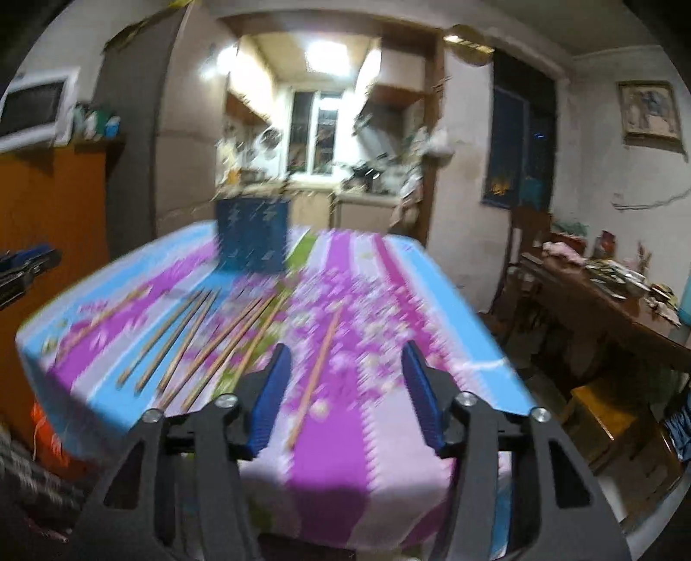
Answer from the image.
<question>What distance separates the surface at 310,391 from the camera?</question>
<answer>0.8 ft</answer>
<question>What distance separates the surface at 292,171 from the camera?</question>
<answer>11.5 ft</answer>
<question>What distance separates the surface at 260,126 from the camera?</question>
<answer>10.1 ft</answer>
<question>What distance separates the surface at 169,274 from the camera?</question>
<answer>1.4 ft</answer>
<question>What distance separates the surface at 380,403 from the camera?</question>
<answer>0.7 ft</answer>
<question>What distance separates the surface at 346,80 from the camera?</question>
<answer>9.1 ft</answer>
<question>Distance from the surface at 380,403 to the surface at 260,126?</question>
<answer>12.7 ft</answer>
